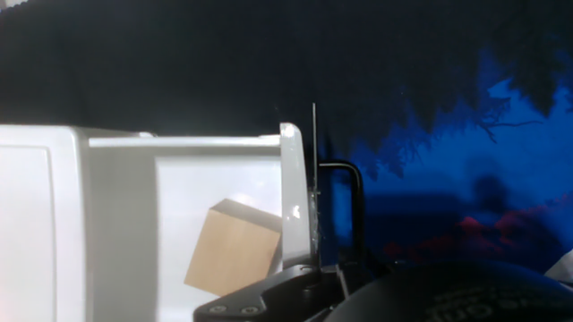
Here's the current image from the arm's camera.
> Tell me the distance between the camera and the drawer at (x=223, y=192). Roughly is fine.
301 millimeters
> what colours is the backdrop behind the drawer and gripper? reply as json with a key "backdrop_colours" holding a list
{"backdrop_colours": ["black", "blue", "red"]}
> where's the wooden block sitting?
inside the open white drawer
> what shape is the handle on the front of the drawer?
like a squared-off u with rounded corners
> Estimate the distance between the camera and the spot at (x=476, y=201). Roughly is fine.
391 millimeters
